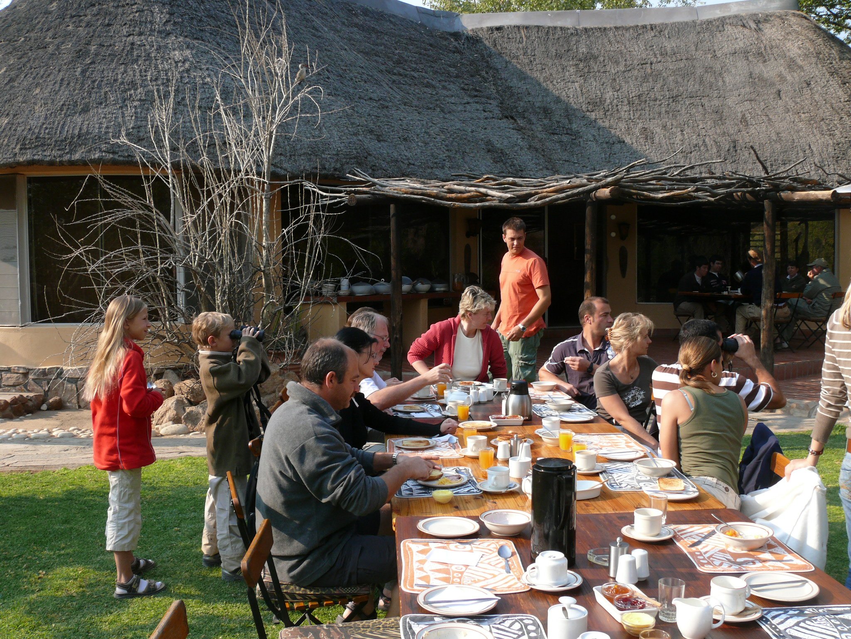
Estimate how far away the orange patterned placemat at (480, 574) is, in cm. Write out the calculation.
Edges: (401, 570), (525, 570)
Real size across the line of sight ~ 35.2 cm
Size in pixels = 525 - 401 = 124 px
Focal length ~ 740 px
Distance from the camera = focal length * real size / size in pixels = 740 * 35.2 / 124 = 210.1 cm
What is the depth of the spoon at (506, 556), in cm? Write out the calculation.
Edges: (499, 545), (511, 572)
Real size across the line of sight ~ 8.8 cm
Size in pixels = sqrt((511 - 499)**2 + (572 - 545)**2) = 30 px
Distance from the camera = focal length * real size / size in pixels = 740 * 8.8 / 30 = 217.1 cm
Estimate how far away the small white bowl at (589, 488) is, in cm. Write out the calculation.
Edges: (576, 490), (601, 490)
Real size across the line of sight ~ 9.2 cm
Size in pixels = 601 - 576 = 25 px
Distance from the camera = focal length * real size / size in pixels = 740 * 9.2 / 25 = 272.3 cm
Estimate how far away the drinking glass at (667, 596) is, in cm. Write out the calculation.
Edges: (671, 577), (671, 622)
Real size across the line of sight ~ 11.0 cm
Size in pixels = 622 - 577 = 45 px
Distance from the camera = focal length * real size / size in pixels = 740 * 11.0 / 45 = 180.9 cm
